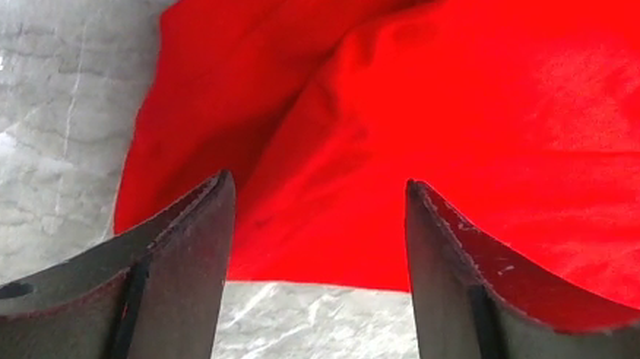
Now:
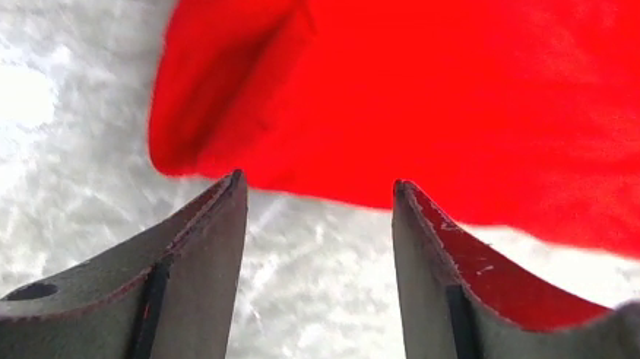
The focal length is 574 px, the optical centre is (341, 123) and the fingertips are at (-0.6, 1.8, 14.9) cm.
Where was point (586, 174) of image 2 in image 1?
[605, 240]
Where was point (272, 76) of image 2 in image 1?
[272, 163]
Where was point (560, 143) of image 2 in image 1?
[581, 212]
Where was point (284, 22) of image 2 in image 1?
[292, 102]
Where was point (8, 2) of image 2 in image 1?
out of view
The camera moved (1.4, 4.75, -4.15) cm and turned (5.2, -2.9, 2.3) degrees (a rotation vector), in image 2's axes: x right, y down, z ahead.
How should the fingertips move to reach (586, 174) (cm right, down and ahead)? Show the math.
Same point in image 1: (605, 240)
Lens distortion: small
With the camera's turn undone = (605, 240) rotated by (-5.2, 2.9, -2.3) degrees = (653, 287)
Parallax in y = 287 - 174 = 113 px
Pixels from centre = 287 - 123 = 164 px
Depth = (focal length × move down - pixels from centre × move ahead) / parallax = (574 × 4.75 - 164 × (-4.15)) / 113 = (2726.5 - (-680.6)) / 113 = 3407.1 / 113 = 30.2 cm
Right of the camera = (x - centre x) × depth / focal length = (586 - 341) × 30.2 / 574 = 12.9 cm
Down from the camera = (y - centre y) × depth / focal length = (174 - 123) × 30.2 / 574 = 2.7 cm
From the fingertips = (right, down, depth) - fingertips = (12.9, 2.7, 30.2) - (-0.6, 1.8, 14.9) = (13.5, 0.9, 15.3) cm
Is that point where the fingertips would close? no
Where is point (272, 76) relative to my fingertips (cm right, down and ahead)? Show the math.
Same point in image 1: (272, 163)
Lens distortion: small
With the camera's turn undone = (272, 163) rotated by (-5.2, 2.9, -2.3) degrees = (303, 218)
Parallax in y = 218 - 76 = 142 px
Pixels from centre = 218 - 123 = 95 px
Depth = (focal length × move down - pixels from centre × move ahead) / parallax = (574 × 4.75 - 95 × (-4.15)) / 142 = (2726.5 - (-394.25)) / 142 = 3120.75 / 142 = 22.0 cm
Right of the camera = (x - centre x) × depth / focal length = (272 - 341) × 22.0 / 574 = -2.6 cm
Down from the camera = (y - centre y) × depth / focal length = (76 - 123) × 22.0 / 574 = -1.8 cm
From the fingertips = (right, down, depth) - fingertips = (-2.6, -1.8, 22.0) - (-0.6, 1.8, 14.9) = (-2.0, -3.6, 7.1) cm
Is that point where the fingertips would close? no
